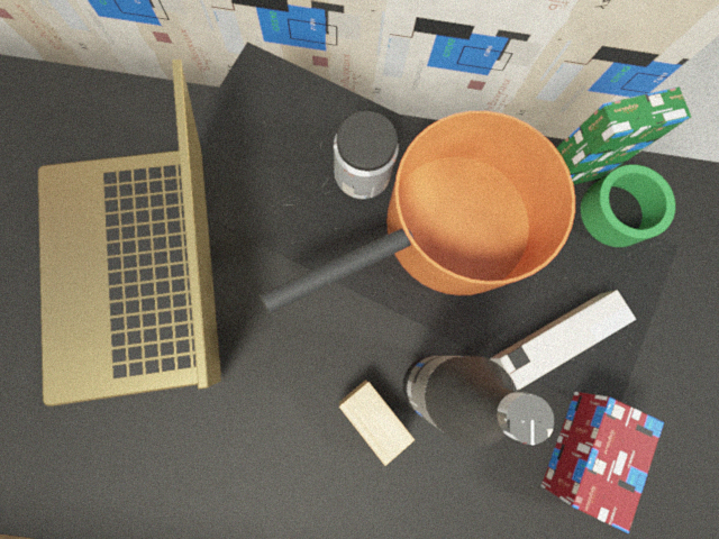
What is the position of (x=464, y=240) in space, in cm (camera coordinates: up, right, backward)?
(3.8, 13.9, -61.3)

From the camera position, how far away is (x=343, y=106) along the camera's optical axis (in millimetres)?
645

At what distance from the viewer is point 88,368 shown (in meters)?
0.554

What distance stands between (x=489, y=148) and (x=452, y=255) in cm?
14.6

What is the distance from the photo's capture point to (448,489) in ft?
1.841

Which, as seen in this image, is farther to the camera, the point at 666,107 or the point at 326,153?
the point at 326,153

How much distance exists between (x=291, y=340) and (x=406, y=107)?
0.848 metres

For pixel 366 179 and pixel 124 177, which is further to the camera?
pixel 124 177

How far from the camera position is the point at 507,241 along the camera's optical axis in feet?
2.020

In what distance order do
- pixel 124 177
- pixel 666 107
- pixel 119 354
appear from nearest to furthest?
pixel 666 107 → pixel 119 354 → pixel 124 177

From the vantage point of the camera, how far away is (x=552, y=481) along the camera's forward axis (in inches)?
21.51

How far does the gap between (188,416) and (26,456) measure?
0.191 m

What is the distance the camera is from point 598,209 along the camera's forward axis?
592 millimetres

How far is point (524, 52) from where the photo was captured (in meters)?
0.956

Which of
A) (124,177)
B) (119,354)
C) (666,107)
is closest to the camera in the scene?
(666,107)

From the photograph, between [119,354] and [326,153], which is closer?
[119,354]

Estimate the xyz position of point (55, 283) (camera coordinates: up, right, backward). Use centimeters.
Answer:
(-1.7, -37.5, -57.1)

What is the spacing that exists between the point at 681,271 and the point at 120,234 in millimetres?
741

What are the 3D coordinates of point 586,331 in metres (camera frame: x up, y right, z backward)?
(-0.076, 0.278, -0.564)

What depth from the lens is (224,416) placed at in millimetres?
564

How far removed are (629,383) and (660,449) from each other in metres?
0.087

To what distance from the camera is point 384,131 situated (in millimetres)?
528

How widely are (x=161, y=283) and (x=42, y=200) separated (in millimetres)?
190
